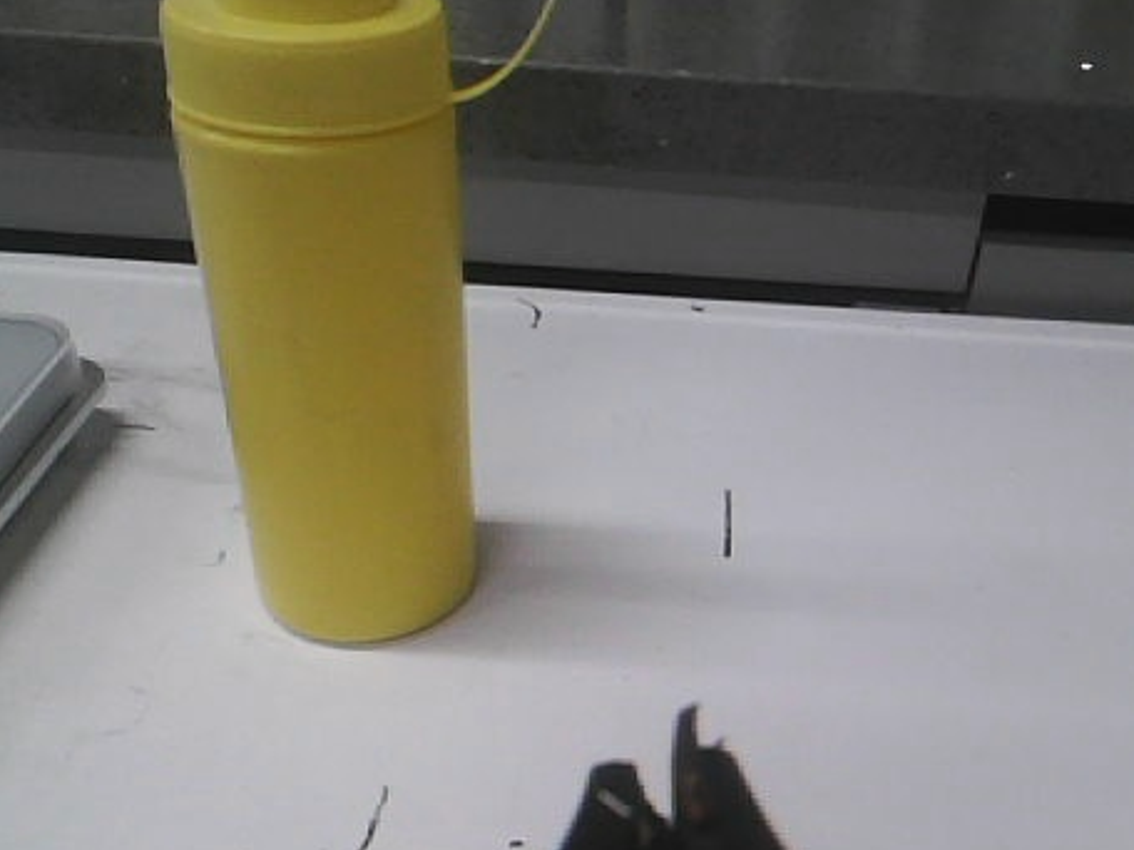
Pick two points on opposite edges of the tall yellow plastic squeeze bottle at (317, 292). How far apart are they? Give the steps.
Real size ~ 5.7 cm
Edge pixels: (211, 306), (457, 275)
Apparent size = sqrt((457 - 211)**2 + (306 - 275)**2) = 248 px
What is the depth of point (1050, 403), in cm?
47.1
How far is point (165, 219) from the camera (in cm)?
53.2
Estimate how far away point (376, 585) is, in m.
0.33
